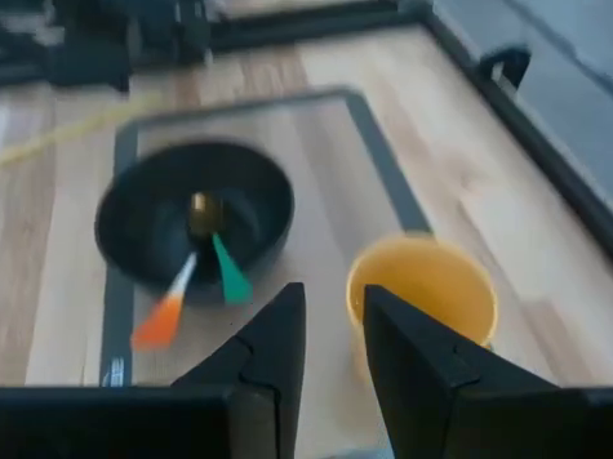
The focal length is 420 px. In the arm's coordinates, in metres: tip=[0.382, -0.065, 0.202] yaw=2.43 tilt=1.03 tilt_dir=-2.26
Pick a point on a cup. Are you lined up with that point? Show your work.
Cup: pixel (421, 294)
Spot straight below the gripper: (321, 456)
Gap right in the image ≈ 0.067 m
Gap up in the image ≈ 0.086 m
Image right, in the arm's axes = (cos(yaw), sin(yaw)) = (cos(2.43), sin(2.43)) = (-0.757, 0.653)
Image up, in the arm's axes = (-sin(yaw), cos(yaw)) = (-0.653, -0.757)
Move = gap right × image right + gap up × image up = 0.067 × (-0.757, 0.653) + 0.086 × (-0.653, -0.757) = (-0.107, -0.021) m
Goal = tip + move = (0.382, -0.065) + (-0.107, -0.021) = (0.275, -0.086) m
Distance to move = √((-0.107)² + (-0.021)²) = 0.109 m
Lined up (within 0.02 m)? 0.109 ≥ 0.02, so no
